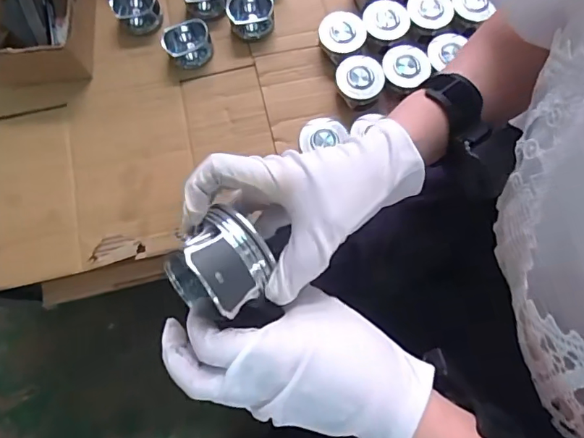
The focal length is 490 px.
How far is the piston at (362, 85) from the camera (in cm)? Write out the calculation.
Endpoints: (359, 54), (359, 109)
Physical span ≈ 9.0 cm
Span in pixels = 109 − 54 = 55 px
Depth = focal length × physical span / span in pixels = 490 × 9.0 / 55 = 80.2 cm
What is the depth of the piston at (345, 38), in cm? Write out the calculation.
Endpoints: (320, 47), (362, 21)
Physical span ≈ 8.4 cm
Span in pixels = √((362 − 320)² + (47 − 21)²) = 49 px
Depth = focal length × physical span / span in pixels = 490 × 8.4 / 49 = 84.0 cm
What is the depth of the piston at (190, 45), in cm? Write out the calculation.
Endpoints: (188, 19), (188, 71)
Physical span ≈ 8.8 cm
Span in pixels = 71 − 19 = 52 px
Depth = focal length × physical span / span in pixels = 490 × 8.8 / 52 = 82.9 cm
